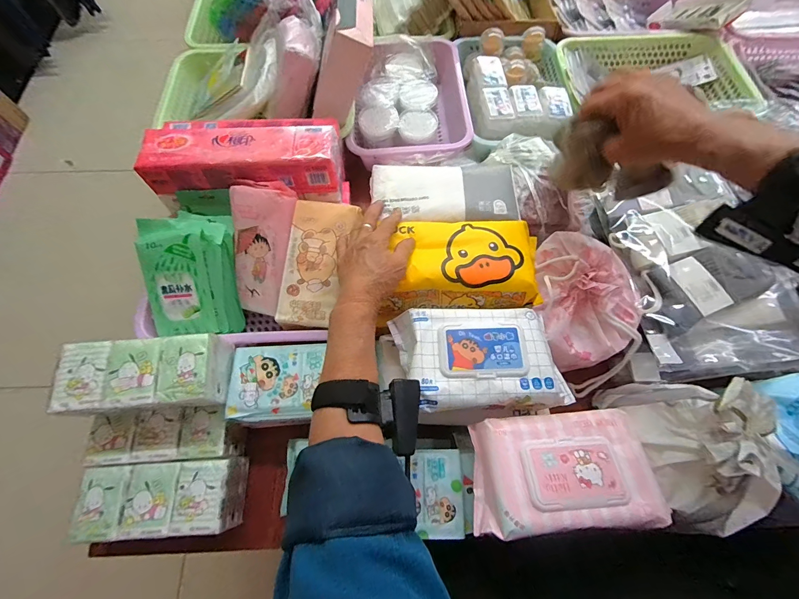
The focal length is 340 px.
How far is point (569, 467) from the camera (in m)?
0.324
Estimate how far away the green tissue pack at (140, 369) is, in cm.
38.8
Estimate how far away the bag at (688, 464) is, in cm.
35.6
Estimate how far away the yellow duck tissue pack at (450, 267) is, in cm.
42.7
